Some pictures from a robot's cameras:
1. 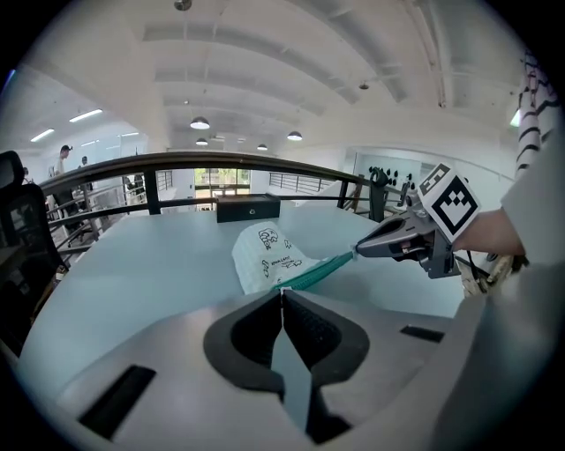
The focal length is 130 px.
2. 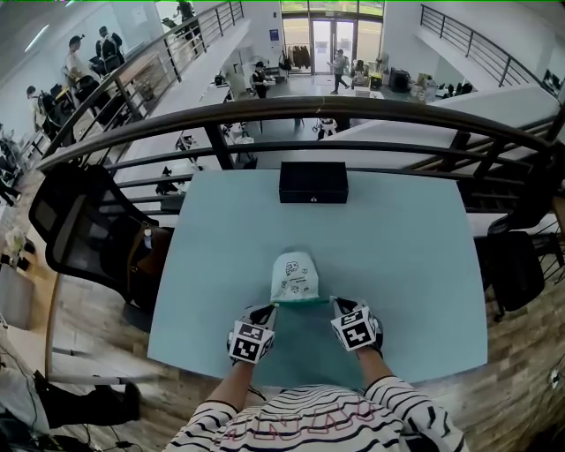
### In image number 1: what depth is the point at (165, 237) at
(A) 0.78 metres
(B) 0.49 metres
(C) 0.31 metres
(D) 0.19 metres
C

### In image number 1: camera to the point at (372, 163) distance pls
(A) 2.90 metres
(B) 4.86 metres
B

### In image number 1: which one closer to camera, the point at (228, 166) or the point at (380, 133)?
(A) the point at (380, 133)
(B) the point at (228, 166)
B

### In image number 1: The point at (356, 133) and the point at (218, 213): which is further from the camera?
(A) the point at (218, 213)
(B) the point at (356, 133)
B

